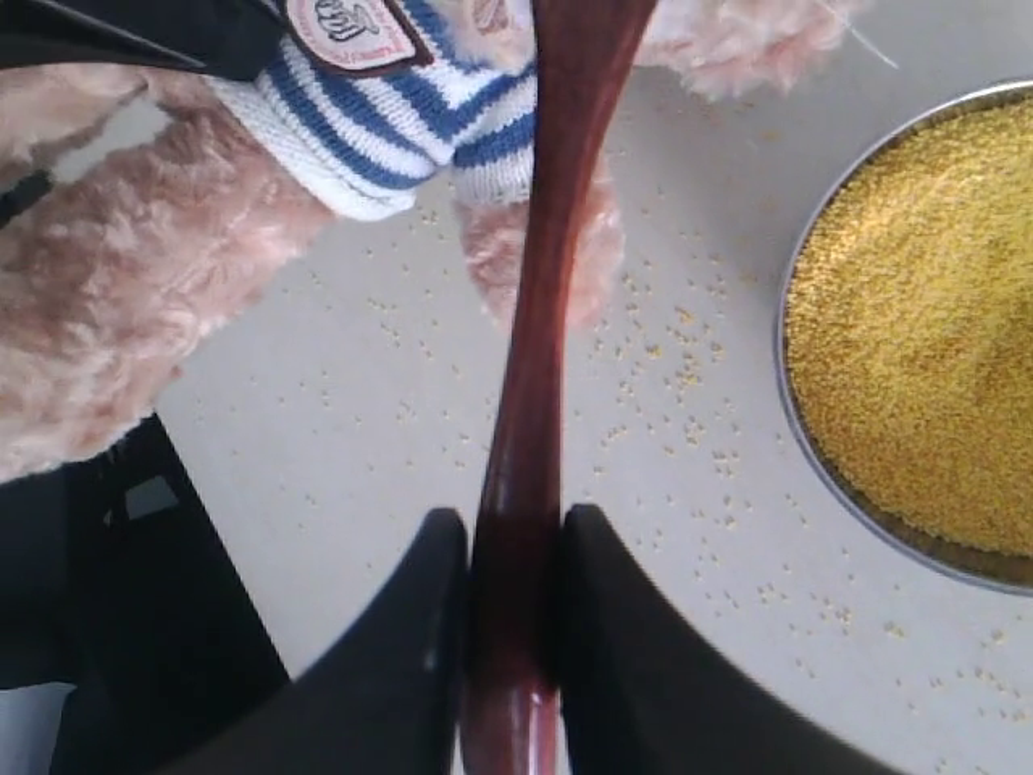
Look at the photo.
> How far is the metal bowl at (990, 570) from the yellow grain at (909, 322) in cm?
7.3
